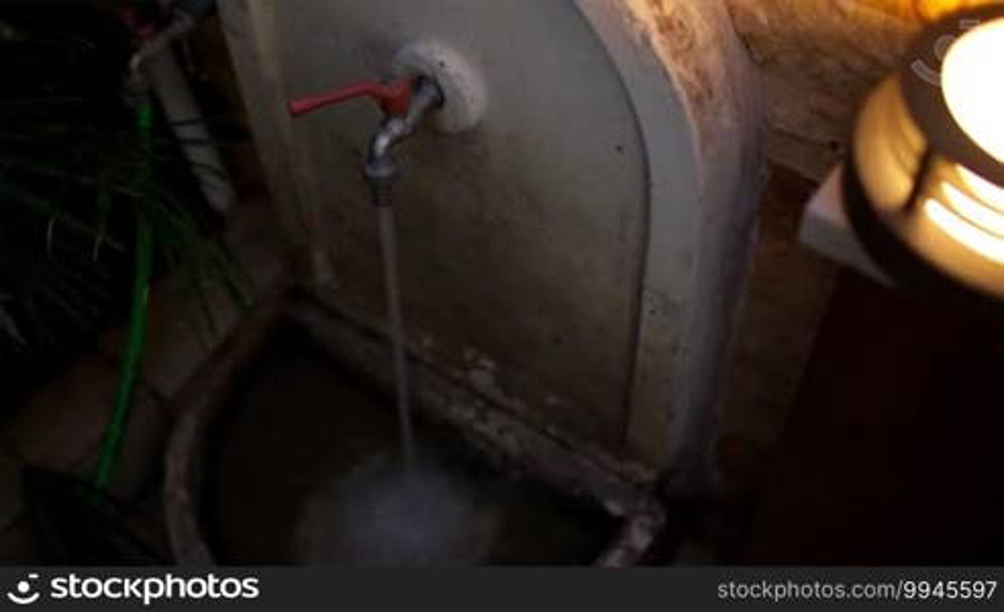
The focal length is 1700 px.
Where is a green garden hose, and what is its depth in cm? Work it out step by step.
Position in the image: (135, 313)
Edges: (103, 488), (147, 96)
Apparent size = sqrt((147 - 103)**2 + (488 - 96)**2) = 394 px
True size ~ 40.3 cm
Distance from the camera = focal length * true size / apparent size = 1700 * 40.3 / 394 = 173.9 cm
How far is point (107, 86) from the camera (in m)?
1.666
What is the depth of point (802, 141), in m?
1.367
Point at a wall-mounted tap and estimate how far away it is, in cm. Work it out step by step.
Position in the image: (392, 127)
Edges: (364, 172), (423, 78)
Apparent size = sqrt((423 - 364)**2 + (172 - 78)**2) = 111 px
True size ~ 9.2 cm
Distance from the camera = focal length * true size / apparent size = 1700 * 9.2 / 111 = 140.9 cm
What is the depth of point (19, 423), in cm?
175.6
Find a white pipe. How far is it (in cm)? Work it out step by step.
Position in the image: (190, 127)
Edges: (156, 54), (227, 209)
Apparent size = sqrt((227 - 156)**2 + (209 - 54)**2) = 170 px
True size ~ 17.5 cm
Distance from the camera = focal length * true size / apparent size = 1700 * 17.5 / 170 = 175.0 cm
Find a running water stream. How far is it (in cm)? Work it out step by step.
Position in the image: (396, 331)
Edges: (384, 207), (409, 468)
Apparent size = sqrt((409 - 384)**2 + (468 - 207)**2) = 262 px
True size ~ 23.4 cm
Distance from the camera = focal length * true size / apparent size = 1700 * 23.4 / 262 = 151.8 cm
